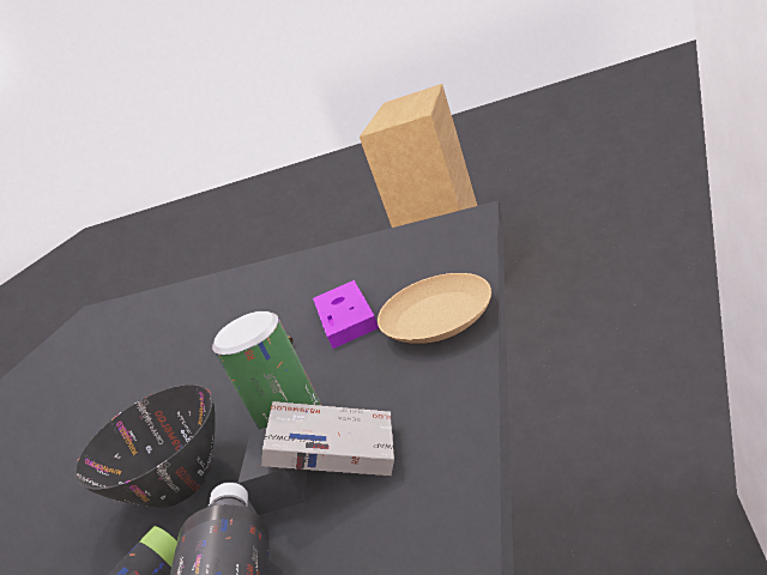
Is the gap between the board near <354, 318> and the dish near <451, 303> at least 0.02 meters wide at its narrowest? no
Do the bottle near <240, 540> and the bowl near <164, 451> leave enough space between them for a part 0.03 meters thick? yes
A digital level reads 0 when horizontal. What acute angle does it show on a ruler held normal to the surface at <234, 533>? 48 degrees
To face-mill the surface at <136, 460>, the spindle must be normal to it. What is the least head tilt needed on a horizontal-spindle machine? 31 degrees
